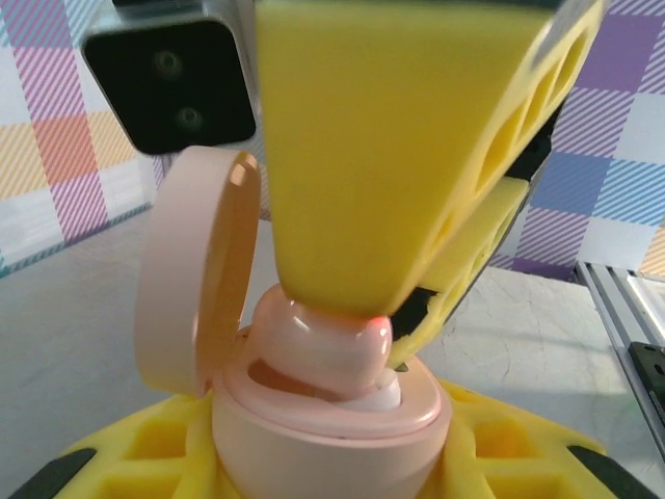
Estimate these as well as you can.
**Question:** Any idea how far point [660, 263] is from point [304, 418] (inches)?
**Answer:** About 29.5 in

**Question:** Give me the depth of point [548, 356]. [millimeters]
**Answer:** About 430 mm

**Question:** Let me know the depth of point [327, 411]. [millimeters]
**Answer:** About 54 mm

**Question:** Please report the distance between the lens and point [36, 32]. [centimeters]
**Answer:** About 52.2 cm

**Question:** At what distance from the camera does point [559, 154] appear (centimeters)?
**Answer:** About 59.1 cm

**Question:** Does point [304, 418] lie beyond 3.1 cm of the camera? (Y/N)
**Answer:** Y

